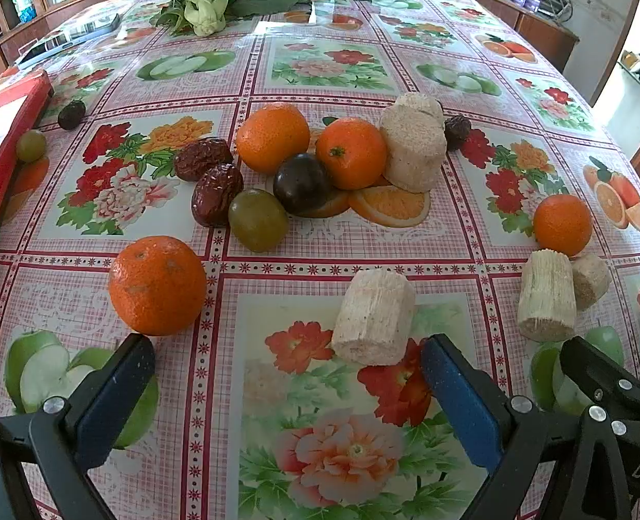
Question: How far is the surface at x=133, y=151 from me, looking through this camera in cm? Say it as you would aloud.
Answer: sixteen centimetres

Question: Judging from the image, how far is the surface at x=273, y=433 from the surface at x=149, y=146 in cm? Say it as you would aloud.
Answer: sixteen centimetres

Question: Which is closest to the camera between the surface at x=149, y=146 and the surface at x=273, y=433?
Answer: the surface at x=273, y=433

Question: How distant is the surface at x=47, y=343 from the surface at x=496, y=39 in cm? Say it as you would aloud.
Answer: fifty-three centimetres

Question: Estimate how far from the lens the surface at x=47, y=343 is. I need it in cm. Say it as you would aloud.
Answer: ten centimetres

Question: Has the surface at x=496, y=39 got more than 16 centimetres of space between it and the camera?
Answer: yes

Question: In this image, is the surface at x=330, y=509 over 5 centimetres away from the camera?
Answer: yes

